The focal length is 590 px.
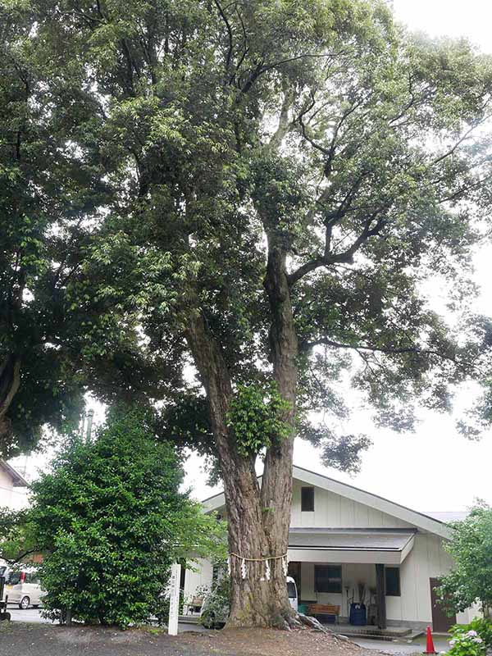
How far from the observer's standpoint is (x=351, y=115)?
1273cm

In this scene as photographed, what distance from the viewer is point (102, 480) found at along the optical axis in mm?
10398

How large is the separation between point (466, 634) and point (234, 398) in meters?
5.57

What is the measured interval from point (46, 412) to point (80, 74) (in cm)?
771

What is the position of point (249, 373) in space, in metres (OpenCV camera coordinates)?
(0.09, 1.14, 14.67)

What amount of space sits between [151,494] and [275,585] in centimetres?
279

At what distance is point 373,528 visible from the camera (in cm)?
1862

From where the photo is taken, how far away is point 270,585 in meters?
10.5

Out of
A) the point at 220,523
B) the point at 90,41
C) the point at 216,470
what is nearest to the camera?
the point at 90,41

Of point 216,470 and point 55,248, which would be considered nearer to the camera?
point 55,248

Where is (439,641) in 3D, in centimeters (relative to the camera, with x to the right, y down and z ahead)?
(496, 803, 1501)

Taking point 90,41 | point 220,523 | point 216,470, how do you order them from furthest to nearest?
point 216,470
point 220,523
point 90,41

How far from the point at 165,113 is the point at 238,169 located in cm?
164

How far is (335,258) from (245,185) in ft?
10.8

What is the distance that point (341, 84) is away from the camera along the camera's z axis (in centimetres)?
1269

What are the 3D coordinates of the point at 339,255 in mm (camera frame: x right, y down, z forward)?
(2138, -1667, 13477)

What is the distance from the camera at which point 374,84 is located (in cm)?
1217

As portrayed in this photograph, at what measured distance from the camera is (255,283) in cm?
1312

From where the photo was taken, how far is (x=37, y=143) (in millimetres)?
10594

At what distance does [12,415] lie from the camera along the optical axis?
45.8ft

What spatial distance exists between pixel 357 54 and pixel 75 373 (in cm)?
941

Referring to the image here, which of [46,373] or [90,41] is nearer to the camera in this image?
[90,41]

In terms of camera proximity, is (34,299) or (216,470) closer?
(34,299)
